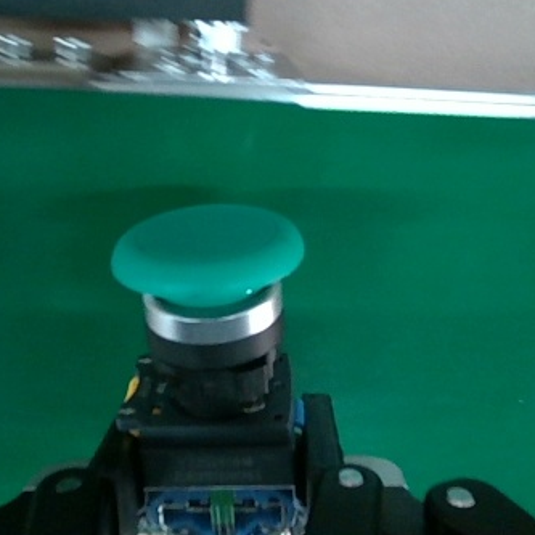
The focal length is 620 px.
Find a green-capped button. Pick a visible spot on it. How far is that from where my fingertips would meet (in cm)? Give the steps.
Where the fingertips would meet: pixel (228, 430), depth ≈ 16.4 cm
Green-capped button: pixel (206, 256), depth ≈ 12.8 cm
Forward = object depth - fingertip depth = 12.8 - 16.4 = -3.6 cm
Right of the fingertips ≈ -0.2 cm
Down from the fingertips ≈ -5.0 cm
Total distance = sqrt(forward^2 + right^2 + down^2) = sqrt((-3.6)^2 + (-0.2)^2 + (-5.0)^2) = 6.2 cm
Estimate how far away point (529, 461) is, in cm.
21.2
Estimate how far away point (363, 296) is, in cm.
18.4
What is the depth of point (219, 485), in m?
0.13
